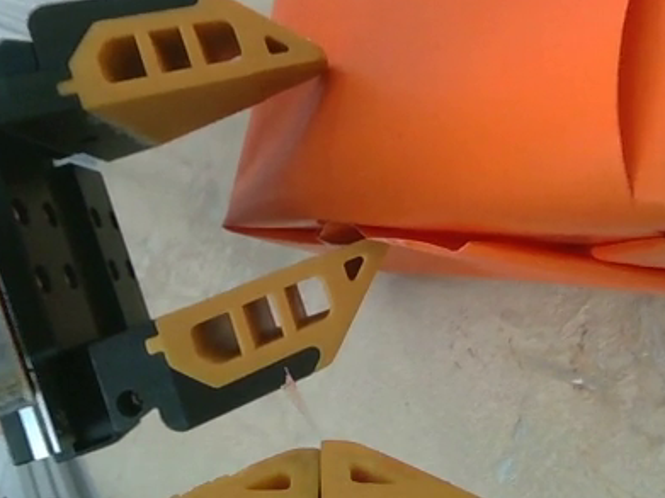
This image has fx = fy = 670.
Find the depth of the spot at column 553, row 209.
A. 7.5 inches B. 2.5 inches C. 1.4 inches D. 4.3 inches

D. 4.3 inches

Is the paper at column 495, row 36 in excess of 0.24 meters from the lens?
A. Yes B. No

B. No

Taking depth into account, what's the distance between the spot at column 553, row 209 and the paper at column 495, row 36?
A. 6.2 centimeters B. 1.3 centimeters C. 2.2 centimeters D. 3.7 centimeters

D. 3.7 centimeters

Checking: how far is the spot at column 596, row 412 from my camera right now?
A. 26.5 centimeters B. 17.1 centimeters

B. 17.1 centimeters

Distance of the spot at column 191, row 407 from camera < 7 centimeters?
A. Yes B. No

B. No

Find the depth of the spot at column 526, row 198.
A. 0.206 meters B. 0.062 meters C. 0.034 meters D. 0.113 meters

D. 0.113 meters

